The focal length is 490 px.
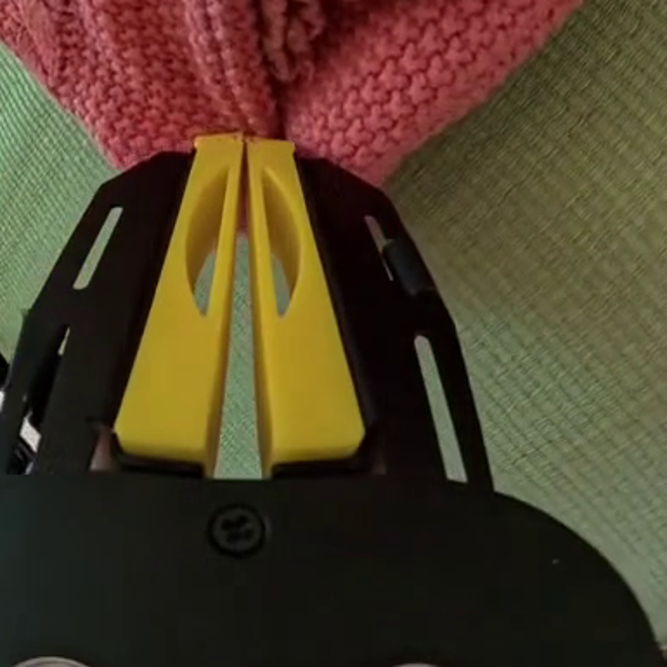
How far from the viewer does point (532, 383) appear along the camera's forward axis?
8.36 inches

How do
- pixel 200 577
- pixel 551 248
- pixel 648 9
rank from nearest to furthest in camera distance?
1. pixel 200 577
2. pixel 648 9
3. pixel 551 248

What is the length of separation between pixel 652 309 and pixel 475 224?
0.08 metres

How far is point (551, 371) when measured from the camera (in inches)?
8.11

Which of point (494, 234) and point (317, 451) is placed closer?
point (317, 451)

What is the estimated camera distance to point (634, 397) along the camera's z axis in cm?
19.5

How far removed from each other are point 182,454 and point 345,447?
0.02 metres

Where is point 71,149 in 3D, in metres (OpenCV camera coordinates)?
(-0.168, -0.110, 0.266)

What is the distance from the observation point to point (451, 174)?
0.608ft

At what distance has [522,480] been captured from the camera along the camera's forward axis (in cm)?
23.6

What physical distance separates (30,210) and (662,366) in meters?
0.39

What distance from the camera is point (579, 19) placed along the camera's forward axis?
139 mm

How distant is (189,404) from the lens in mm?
71

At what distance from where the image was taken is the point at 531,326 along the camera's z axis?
0.659ft

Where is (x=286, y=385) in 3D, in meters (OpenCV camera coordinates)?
(-0.007, 0.008, 0.076)

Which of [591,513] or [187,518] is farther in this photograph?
[591,513]

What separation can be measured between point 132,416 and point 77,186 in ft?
0.88

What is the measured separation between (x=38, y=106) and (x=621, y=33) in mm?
334

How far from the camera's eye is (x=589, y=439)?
212 mm

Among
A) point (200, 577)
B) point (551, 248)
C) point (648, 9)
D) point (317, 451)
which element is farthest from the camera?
point (551, 248)

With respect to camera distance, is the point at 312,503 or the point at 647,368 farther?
the point at 647,368

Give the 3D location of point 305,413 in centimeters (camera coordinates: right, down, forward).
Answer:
(-0.4, 1.2, 7.4)

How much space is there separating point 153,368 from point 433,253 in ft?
0.50
